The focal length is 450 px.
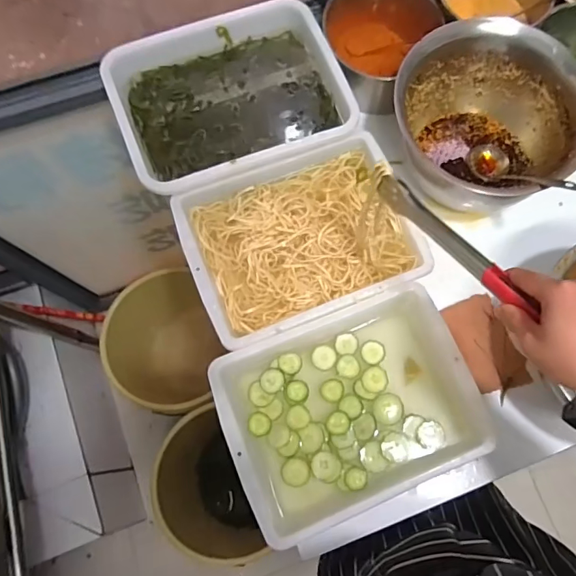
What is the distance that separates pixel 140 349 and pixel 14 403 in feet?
0.974

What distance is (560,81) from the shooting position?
0.638 metres

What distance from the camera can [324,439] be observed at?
0.599 metres

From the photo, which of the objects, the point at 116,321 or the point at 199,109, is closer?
the point at 199,109

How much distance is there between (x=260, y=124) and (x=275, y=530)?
578mm

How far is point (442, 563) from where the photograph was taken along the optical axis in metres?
0.470

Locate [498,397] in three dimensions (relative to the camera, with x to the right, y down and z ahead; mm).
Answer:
(317, 166, 625)

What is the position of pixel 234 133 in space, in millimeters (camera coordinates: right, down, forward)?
(-74, -231, 719)

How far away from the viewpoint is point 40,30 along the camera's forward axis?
83.63 inches

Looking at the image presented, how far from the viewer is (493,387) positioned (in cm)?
62.7

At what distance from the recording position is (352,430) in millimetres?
595

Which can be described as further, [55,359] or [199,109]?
[55,359]

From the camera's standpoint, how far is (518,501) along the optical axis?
49.07 inches

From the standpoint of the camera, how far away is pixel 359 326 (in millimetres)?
644

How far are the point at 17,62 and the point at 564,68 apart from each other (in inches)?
85.80

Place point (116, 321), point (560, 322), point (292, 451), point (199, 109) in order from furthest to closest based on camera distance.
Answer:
point (116, 321)
point (199, 109)
point (292, 451)
point (560, 322)

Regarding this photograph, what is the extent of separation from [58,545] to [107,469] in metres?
0.197

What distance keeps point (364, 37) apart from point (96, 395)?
116.6cm

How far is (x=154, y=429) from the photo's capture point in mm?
1445

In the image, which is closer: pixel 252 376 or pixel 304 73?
pixel 252 376

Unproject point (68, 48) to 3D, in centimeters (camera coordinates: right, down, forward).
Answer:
(-92.5, -102.5, 218.8)

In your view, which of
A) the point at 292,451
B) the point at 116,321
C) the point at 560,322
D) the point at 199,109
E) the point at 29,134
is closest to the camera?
the point at 560,322

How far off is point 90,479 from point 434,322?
3.173 ft
